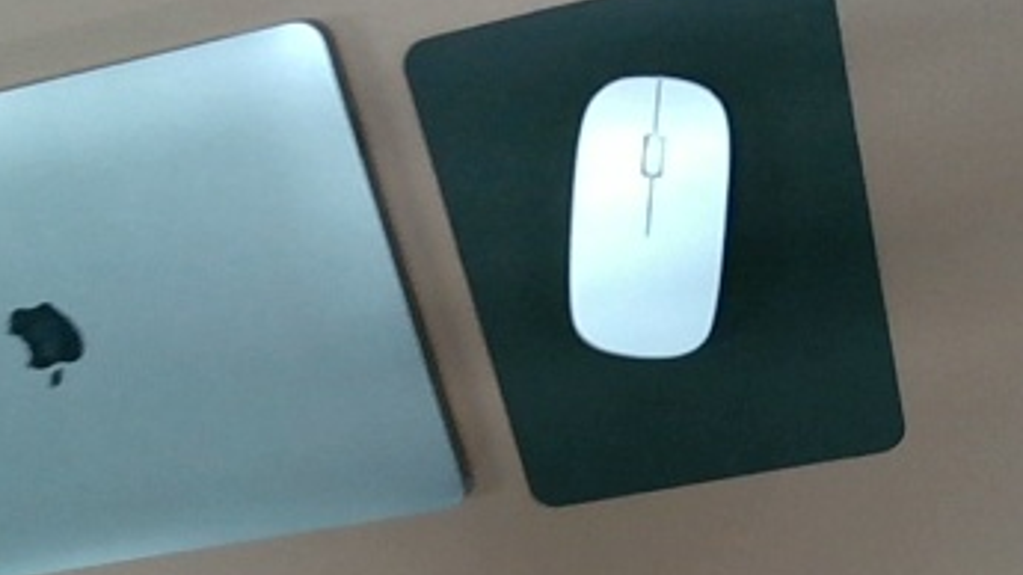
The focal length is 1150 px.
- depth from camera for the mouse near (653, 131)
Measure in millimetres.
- 427 mm
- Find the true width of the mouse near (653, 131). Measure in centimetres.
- 5.7 cm
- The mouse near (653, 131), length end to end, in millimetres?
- 112 mm
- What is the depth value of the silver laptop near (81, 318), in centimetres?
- 47.5 cm
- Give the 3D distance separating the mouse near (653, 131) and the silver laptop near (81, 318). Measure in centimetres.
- 25.1 cm
